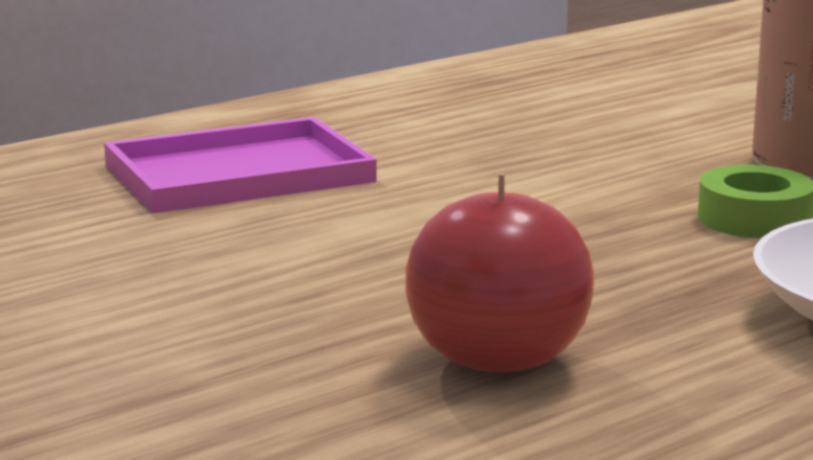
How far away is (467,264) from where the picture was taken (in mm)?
660

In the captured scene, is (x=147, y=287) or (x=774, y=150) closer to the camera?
(x=147, y=287)

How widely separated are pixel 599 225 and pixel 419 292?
0.667ft

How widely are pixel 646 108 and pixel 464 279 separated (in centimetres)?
41.8

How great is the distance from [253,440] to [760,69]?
0.41 m

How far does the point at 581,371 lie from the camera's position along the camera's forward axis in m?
0.70

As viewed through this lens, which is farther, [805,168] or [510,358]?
[805,168]

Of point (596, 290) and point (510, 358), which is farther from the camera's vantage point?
point (596, 290)

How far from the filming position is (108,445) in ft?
2.08

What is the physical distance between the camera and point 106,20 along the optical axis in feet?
4.15

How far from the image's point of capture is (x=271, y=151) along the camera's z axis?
3.138 ft

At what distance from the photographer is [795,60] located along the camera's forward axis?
0.90 metres

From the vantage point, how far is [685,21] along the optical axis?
1263 millimetres

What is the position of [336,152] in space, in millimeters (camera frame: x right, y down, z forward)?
(-37, -41, 952)

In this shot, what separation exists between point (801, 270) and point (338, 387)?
22.1 cm

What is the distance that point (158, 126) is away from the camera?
1.01 metres

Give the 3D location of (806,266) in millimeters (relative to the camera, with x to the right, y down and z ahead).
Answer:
(174, 16, 774)
